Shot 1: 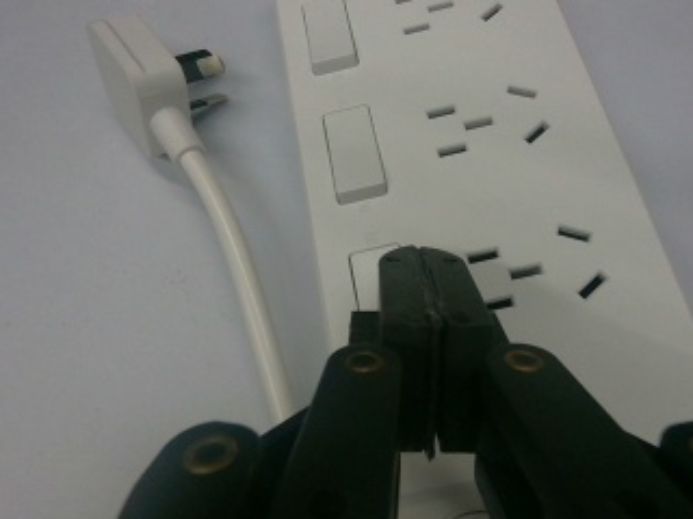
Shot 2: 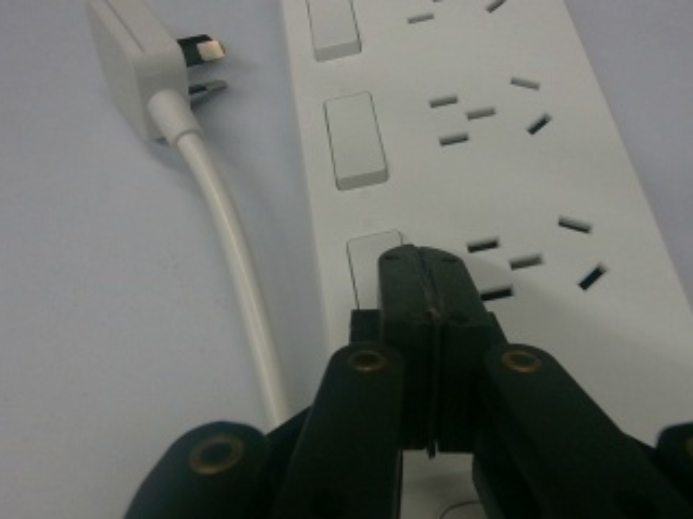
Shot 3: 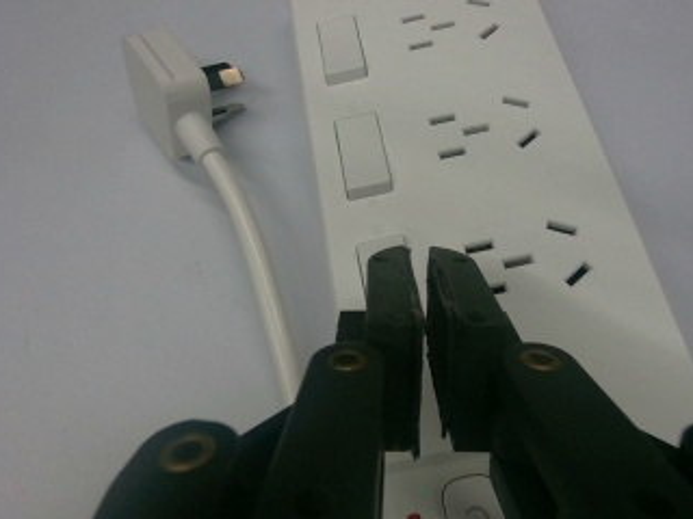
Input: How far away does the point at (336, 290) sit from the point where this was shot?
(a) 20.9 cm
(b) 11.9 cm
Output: (b)
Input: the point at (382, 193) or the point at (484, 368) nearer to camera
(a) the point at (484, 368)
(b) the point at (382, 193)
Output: (a)
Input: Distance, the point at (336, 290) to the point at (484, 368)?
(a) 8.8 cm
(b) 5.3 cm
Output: (b)
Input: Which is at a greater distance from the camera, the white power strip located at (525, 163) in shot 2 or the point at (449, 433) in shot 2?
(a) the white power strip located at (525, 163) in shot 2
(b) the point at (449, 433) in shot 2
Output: (a)
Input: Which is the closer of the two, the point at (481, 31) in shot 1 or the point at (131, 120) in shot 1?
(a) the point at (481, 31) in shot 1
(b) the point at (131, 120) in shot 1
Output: (a)
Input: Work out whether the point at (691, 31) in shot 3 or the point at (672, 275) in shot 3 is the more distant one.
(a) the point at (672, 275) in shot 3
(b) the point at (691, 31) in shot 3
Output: (b)
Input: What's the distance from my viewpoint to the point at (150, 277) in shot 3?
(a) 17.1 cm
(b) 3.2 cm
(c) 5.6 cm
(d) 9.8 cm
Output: (a)
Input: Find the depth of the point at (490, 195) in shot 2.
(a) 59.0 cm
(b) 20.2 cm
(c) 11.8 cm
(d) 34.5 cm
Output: (c)
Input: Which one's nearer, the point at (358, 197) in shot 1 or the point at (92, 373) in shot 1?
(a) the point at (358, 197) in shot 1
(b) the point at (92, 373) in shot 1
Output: (a)
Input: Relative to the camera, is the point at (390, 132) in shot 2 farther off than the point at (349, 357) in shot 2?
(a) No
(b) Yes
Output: (b)
